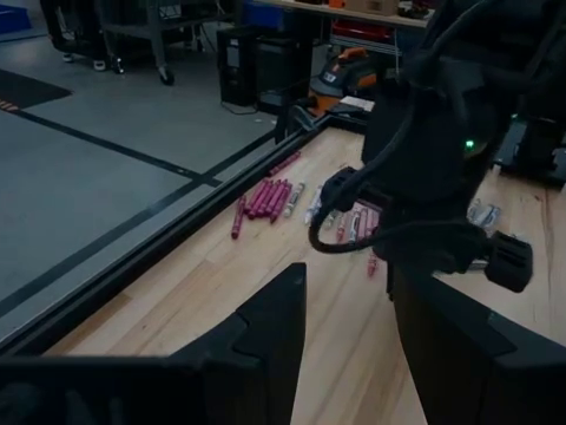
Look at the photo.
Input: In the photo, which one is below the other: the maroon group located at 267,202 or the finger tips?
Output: The finger tips.
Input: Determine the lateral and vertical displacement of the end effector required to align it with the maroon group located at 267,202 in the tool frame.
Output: 0.083 meters left, 0.097 meters down.
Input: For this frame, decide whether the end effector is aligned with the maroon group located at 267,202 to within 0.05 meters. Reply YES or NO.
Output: NO.
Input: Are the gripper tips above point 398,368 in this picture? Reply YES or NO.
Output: YES.
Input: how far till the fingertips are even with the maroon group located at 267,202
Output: About 0.375 meters.
